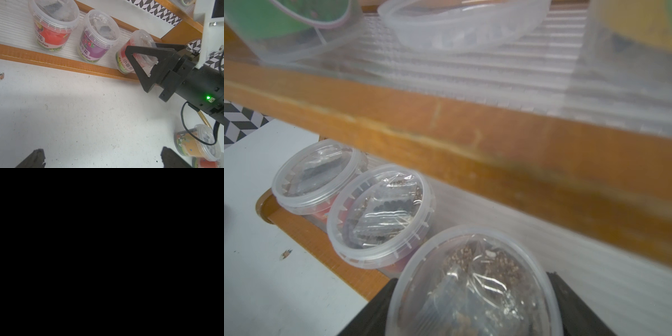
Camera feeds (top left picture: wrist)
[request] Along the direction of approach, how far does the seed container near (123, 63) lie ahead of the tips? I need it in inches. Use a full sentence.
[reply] Moving straight along its axis, the tool tip reaches the level of the seed container near (123, 63) after 7.4 in.
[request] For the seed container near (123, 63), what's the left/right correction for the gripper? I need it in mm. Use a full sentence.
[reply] Laterally, the seed container near (123, 63) lies away from the gripper tips by 56 mm to the right.
